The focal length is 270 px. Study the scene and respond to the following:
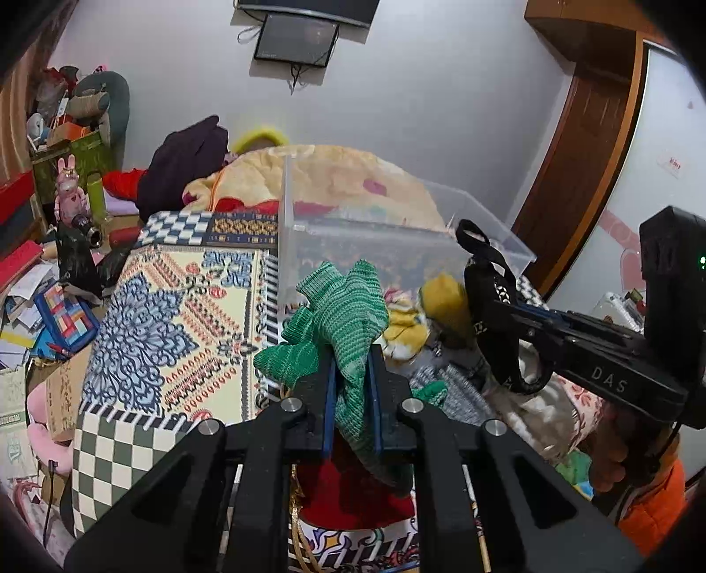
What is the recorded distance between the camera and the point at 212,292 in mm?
205

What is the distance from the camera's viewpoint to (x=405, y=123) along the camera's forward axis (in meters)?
1.478

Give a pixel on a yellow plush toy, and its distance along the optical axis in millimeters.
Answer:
(406,325), 155 millimeters

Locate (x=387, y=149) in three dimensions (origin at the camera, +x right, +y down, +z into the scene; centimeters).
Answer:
(21.2, -86.7, 157.5)

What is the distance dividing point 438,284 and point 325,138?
1.528 metres

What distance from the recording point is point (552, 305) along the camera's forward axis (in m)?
1.230

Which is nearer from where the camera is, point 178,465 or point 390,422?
point 178,465

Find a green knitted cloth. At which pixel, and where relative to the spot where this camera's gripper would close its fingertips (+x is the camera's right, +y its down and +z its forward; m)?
[344, 309], offset (-0.004, -0.024, -0.013)

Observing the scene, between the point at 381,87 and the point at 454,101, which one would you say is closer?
the point at 381,87

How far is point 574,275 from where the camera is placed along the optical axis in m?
1.094

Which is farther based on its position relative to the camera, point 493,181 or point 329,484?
point 493,181

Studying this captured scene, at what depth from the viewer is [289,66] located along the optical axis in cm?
109.3

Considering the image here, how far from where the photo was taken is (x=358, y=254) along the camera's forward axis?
0.192 metres

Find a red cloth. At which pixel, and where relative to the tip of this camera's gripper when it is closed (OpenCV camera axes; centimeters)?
[353, 497], offset (0.0, 7.5, -2.2)

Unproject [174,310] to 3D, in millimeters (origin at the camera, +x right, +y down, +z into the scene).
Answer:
(-141, 21, 180)

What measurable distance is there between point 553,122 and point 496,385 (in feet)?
8.552

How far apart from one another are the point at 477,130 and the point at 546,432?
203.2cm

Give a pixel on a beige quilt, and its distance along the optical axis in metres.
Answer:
(336, 176), 0.303 metres

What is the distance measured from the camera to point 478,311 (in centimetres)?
16.8

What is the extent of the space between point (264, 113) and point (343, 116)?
46.4 cm

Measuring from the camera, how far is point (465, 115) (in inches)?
58.74

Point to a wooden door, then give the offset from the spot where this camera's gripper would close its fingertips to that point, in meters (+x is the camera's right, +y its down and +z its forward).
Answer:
(569,176), offset (1.728, -0.898, 1.398)
